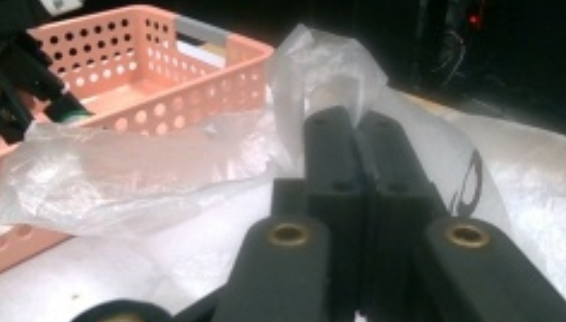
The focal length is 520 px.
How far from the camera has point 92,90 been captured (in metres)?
0.541

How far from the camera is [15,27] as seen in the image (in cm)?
31.6

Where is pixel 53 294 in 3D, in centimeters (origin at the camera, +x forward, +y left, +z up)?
(31.4, 13.3, -7.7)

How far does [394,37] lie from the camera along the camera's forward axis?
1.738 meters

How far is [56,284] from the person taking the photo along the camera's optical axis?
0.320 meters

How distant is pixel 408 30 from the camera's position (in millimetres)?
1789

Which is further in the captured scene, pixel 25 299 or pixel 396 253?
pixel 25 299

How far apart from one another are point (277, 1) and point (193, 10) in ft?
1.080

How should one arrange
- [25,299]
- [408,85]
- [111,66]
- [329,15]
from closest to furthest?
[25,299]
[111,66]
[329,15]
[408,85]

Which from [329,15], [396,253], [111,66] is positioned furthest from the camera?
[329,15]

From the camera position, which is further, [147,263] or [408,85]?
[408,85]

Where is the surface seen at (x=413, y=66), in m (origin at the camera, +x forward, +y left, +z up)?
(1.891, -0.482, 0.350)

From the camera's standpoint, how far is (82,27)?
0.513 meters

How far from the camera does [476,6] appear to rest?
1.943 meters

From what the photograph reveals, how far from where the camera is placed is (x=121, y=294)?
12.27 inches

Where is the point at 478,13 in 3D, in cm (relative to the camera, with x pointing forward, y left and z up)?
(194.7, -75.2, 56.8)

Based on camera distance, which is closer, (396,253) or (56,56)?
(396,253)

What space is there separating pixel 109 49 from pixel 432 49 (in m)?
1.596

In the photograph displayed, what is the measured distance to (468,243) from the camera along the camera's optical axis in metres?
0.071

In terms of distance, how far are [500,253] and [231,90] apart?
0.349 metres

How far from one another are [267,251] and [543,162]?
1.321 ft

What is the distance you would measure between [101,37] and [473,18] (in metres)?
1.753

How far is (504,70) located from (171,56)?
5.647 ft
